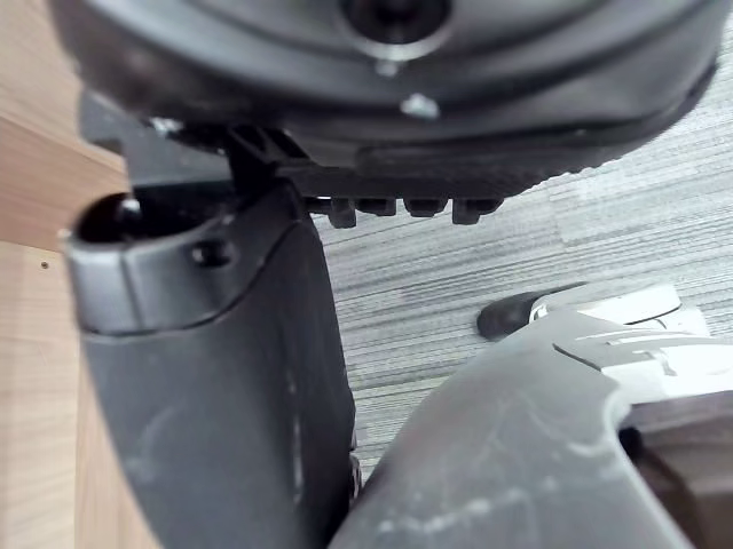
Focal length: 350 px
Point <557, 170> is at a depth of 6.1 centimetres.
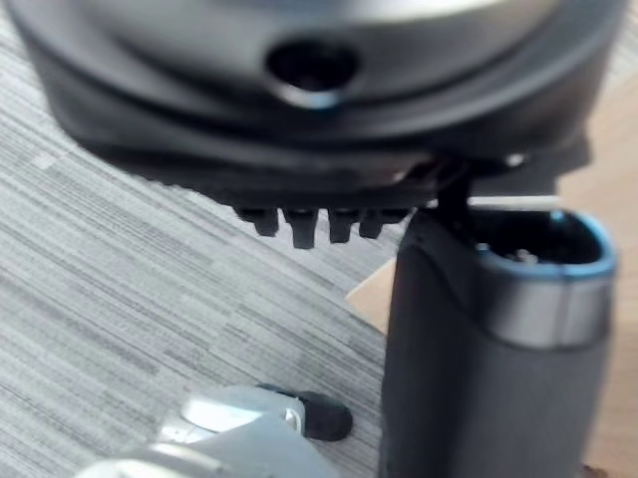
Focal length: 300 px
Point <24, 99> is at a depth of 60.4 centimetres.
